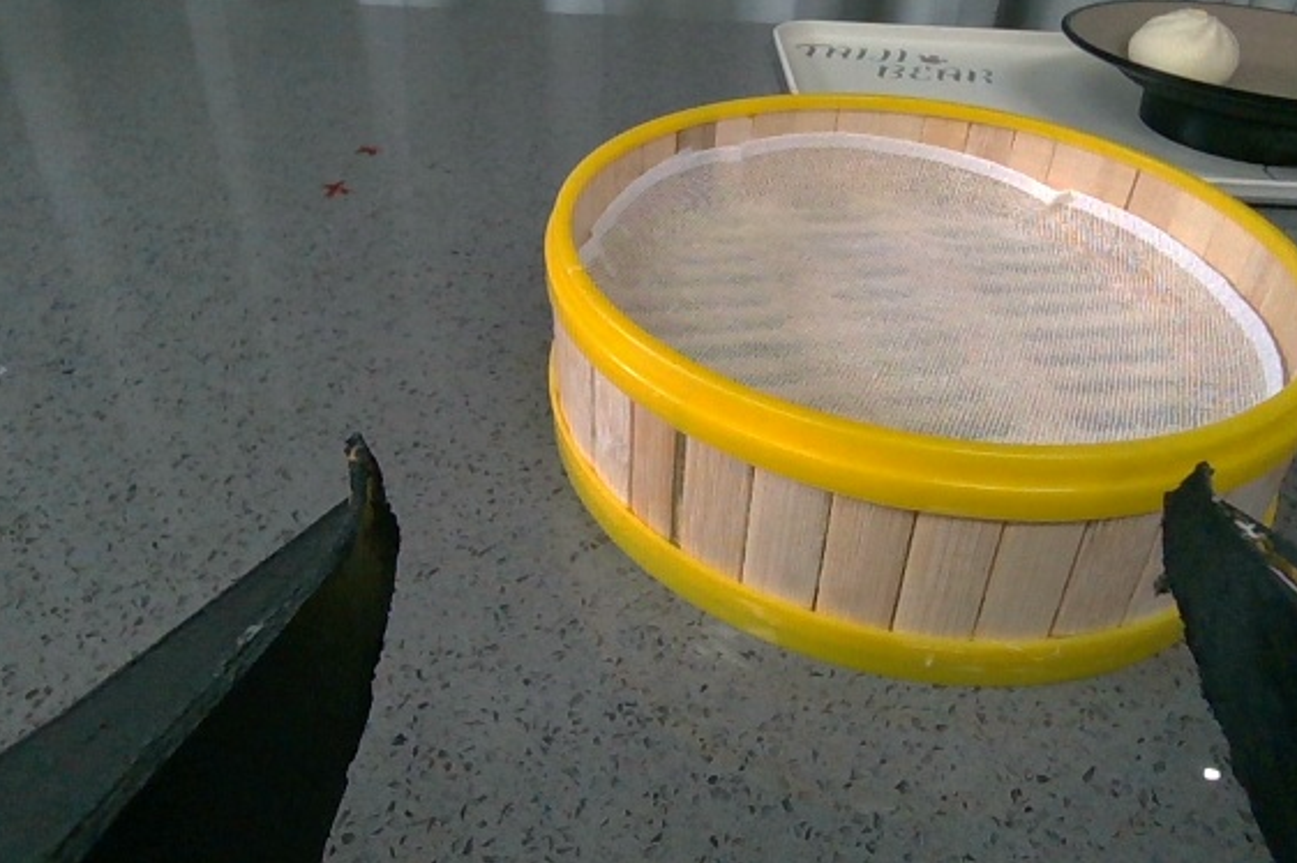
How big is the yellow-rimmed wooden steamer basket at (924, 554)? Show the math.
Physical size: about 17.3 cm
Opposite edges: (551, 306), (1283, 469)
Apparent size = sqrt((1283 - 551)^2 + (469 - 306)^2) = 750 px
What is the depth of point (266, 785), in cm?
7.4
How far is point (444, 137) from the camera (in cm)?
48.6
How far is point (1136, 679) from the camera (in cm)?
21.3
